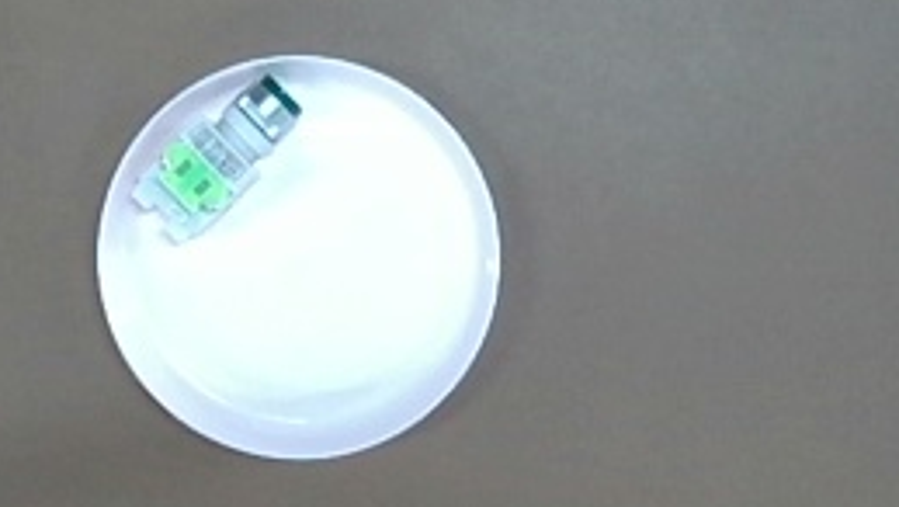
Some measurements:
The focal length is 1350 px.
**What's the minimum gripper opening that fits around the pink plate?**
Around 18.7 cm

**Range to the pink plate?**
Around 63.6 cm

